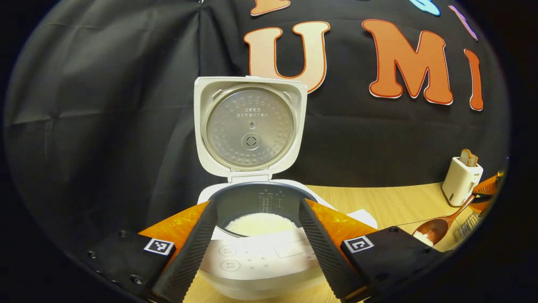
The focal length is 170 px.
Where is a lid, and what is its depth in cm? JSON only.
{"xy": [249, 108], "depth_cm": 33.7}
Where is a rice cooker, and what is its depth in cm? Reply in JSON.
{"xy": [230, 119], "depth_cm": 33.7}
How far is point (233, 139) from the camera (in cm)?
35.2
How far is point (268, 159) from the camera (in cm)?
38.4
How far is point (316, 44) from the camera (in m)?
0.448
